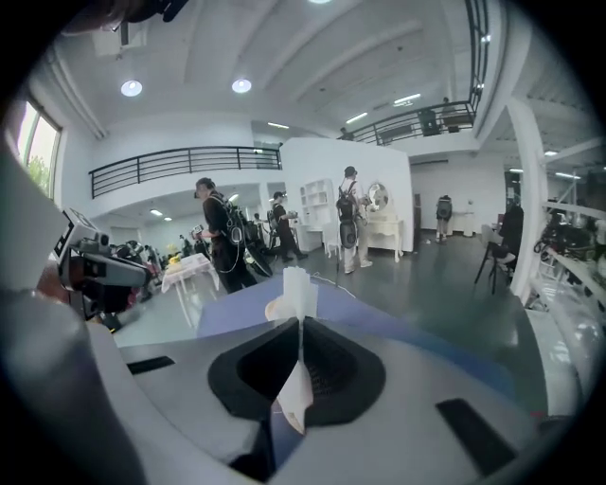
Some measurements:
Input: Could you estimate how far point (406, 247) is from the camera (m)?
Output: around 2.676 m
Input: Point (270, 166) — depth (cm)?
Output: around 465.9 cm
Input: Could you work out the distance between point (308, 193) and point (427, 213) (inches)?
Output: around 152.0 in
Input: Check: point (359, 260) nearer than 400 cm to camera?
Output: yep
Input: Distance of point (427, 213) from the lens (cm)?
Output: around 369.7 cm
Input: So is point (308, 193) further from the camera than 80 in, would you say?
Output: yep
